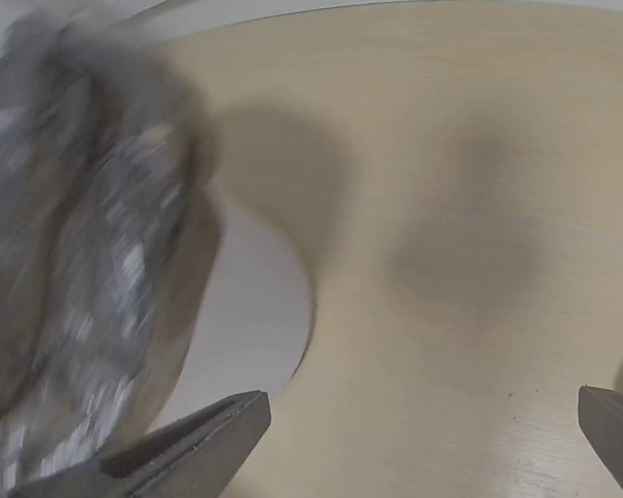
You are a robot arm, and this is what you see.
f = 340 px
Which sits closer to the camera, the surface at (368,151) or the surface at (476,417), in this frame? Should be the surface at (476,417).
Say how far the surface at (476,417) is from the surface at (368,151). About 9.5 inches, straight-line.
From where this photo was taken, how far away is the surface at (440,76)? 11.1 inches from the camera.
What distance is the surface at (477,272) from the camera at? Close to 8.9 inches.
